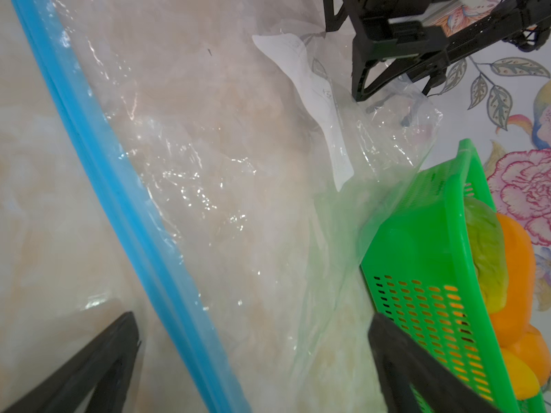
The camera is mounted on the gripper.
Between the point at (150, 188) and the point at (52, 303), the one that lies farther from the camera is the point at (150, 188).
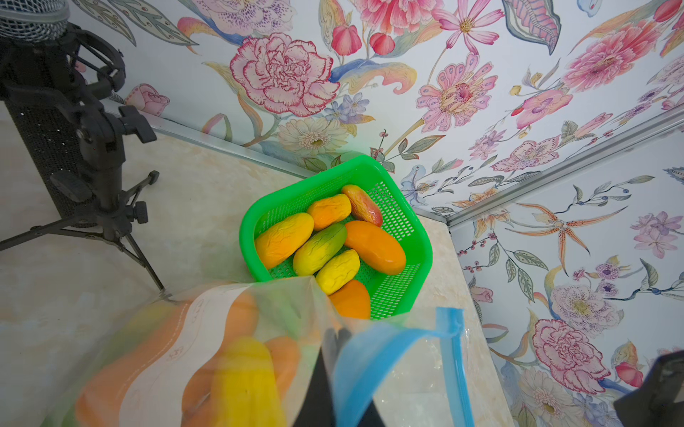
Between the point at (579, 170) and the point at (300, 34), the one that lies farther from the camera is the point at (579, 170).
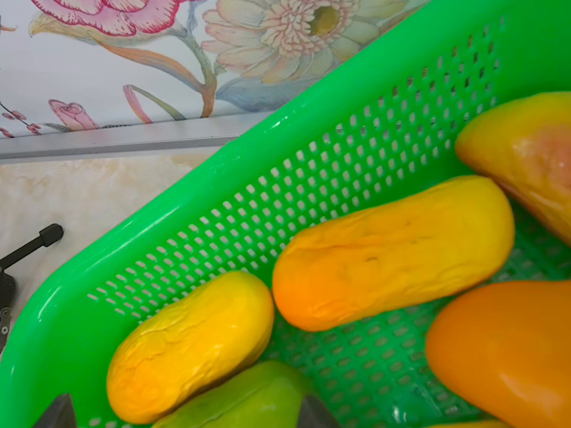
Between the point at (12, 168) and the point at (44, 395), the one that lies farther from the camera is the point at (12, 168).
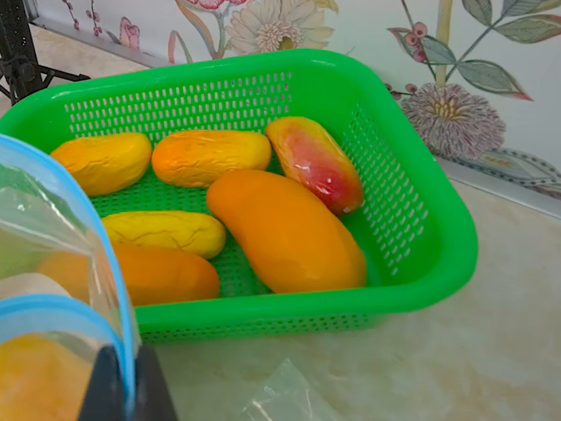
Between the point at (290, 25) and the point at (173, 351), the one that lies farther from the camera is the point at (290, 25).
